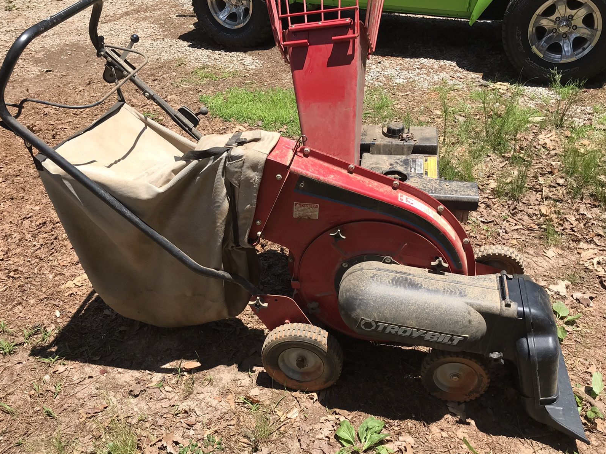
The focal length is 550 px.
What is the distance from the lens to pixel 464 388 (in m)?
2.95

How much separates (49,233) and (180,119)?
1732 millimetres

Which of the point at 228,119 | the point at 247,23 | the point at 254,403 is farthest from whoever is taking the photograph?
the point at 247,23

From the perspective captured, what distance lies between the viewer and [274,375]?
3149 mm

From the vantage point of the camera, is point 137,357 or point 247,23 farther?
point 247,23

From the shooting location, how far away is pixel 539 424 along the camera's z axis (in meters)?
2.96

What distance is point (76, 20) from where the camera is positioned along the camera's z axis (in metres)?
8.39

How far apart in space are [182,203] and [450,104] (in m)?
3.84

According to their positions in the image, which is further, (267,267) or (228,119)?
(228,119)

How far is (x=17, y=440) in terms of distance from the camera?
120 inches

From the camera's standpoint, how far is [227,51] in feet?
23.7

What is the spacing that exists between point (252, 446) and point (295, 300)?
0.82 meters

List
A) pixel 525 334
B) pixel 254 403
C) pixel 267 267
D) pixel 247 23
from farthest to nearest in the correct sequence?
pixel 247 23 → pixel 267 267 → pixel 254 403 → pixel 525 334

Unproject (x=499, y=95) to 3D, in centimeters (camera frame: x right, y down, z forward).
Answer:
(210, -140, 589)

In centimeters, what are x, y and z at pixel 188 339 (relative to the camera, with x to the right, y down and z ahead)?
(-75, 74, 361)

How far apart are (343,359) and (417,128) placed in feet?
6.24

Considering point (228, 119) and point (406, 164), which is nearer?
point (406, 164)

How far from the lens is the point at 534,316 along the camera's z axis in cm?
257

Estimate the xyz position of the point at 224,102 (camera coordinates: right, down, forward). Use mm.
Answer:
(-832, -1321, 5892)

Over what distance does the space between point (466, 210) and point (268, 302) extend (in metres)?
1.26

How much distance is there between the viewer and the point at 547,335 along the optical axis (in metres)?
2.58

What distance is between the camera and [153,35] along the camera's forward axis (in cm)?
767

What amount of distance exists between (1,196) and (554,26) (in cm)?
566
